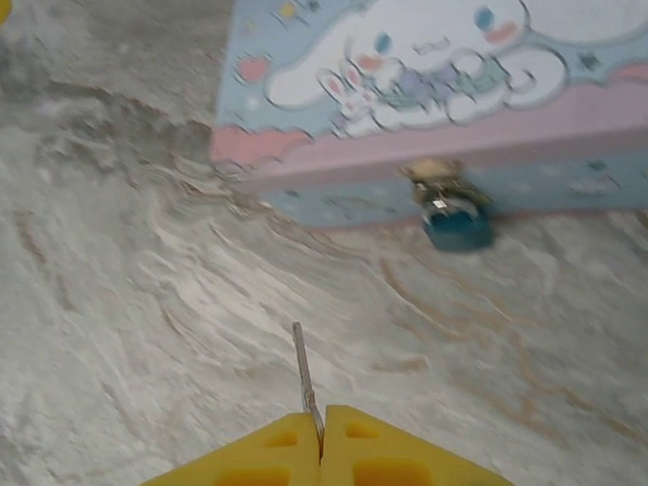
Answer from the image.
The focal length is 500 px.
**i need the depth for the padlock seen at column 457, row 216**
19.3 centimetres.

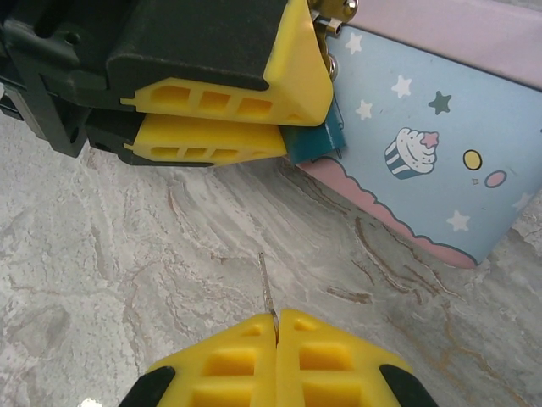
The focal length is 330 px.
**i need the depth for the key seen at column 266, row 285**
18.9 centimetres.

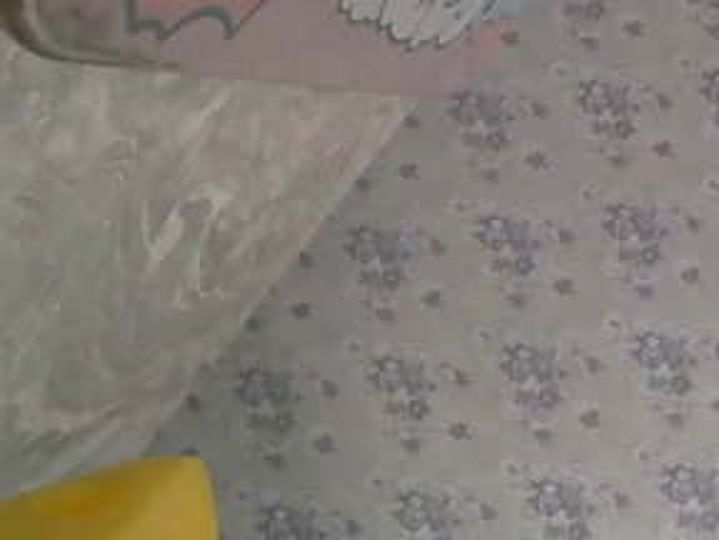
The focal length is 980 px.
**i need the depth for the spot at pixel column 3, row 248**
27.1 centimetres.

